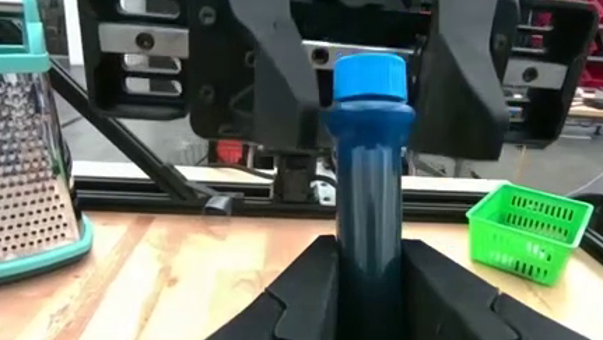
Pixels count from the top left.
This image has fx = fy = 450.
Question: Could you figure out which of the bright blue cap @ 370,80 and pixel 586,28 is farther away?
Answer: pixel 586,28

Question: Report the depth value at pixel 312,45. Measure in millimeters.
Answer: 166 millimeters

Question: Pixel 377,199 — depth (millimeters)?
Answer: 96 millimeters

Question: What's the z-distance of pixel 316,38 from the camera (millimeters)?
Answer: 174 millimeters

Question: What distance separates the bright blue cap @ 370,80 from pixel 312,45 (millimeters)?
Answer: 73 millimeters

Question: Verify: pixel 535,56 has smaller depth from the camera than pixel 52,161. Reply YES or NO.
Answer: YES

